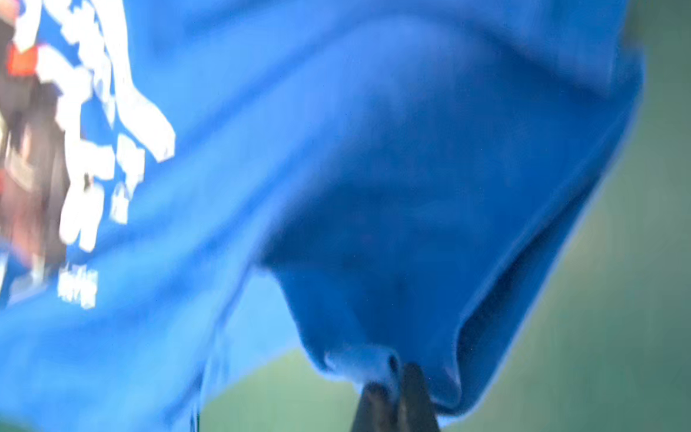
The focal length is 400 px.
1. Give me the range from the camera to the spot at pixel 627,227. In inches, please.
6.7 inches
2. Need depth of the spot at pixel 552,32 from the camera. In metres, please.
0.142 metres
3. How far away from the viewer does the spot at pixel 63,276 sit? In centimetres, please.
25.8 centimetres
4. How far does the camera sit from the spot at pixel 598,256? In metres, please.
0.180 metres
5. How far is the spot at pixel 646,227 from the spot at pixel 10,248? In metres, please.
0.349 metres
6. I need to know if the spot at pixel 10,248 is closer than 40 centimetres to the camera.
yes
